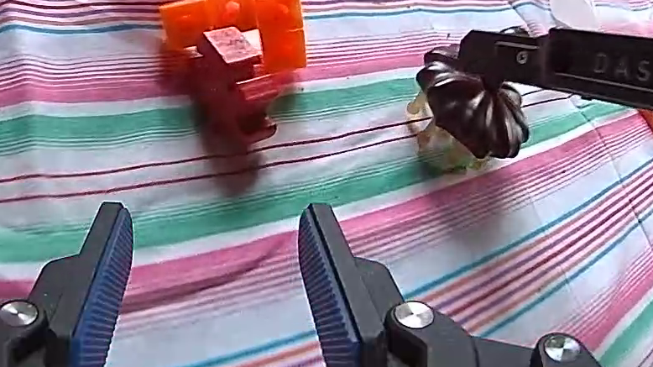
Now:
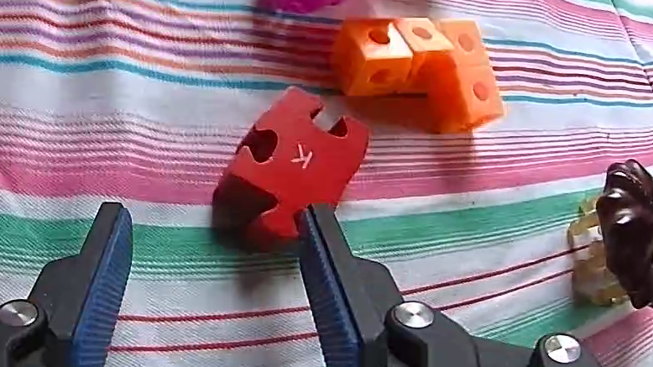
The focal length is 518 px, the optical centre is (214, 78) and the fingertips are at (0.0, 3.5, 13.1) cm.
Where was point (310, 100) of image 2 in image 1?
[155, 34]
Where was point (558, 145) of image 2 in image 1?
[390, 45]
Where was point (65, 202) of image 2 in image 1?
out of view
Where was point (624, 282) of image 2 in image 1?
[455, 133]
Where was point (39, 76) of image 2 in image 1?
out of view
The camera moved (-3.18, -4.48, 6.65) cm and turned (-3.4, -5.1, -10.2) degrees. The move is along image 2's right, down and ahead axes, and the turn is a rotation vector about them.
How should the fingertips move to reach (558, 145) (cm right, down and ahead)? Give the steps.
Match in image 1: (390, 45)
Lens distortion: too large to triangulate
Estimated depth ≈ 19.6 cm
Right of the camera ≈ 15.6 cm
Down from the camera ≈ 3.1 cm
Offset = (right, down, depth) - fingertips = (15.6, 3.1, 19.6) - (0.0, 3.5, 13.1) = (15.6, -0.4, 6.5) cm
If I closed now, would that point be between the fingertips? no
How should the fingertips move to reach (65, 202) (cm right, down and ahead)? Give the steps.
Match in image 1: out of view, so can't triangulate
Estimated depth ≈ 12.9 cm
Right of the camera ≈ -3.9 cm
Down from the camera ≈ 3.3 cm
Offset = (right, down, depth) - fingertips = (-3.9, 3.3, 12.9) - (0.0, 3.5, 13.1) = (-3.9, -0.2, -0.2) cm
If I closed now, would that point be between the fingertips? maybe
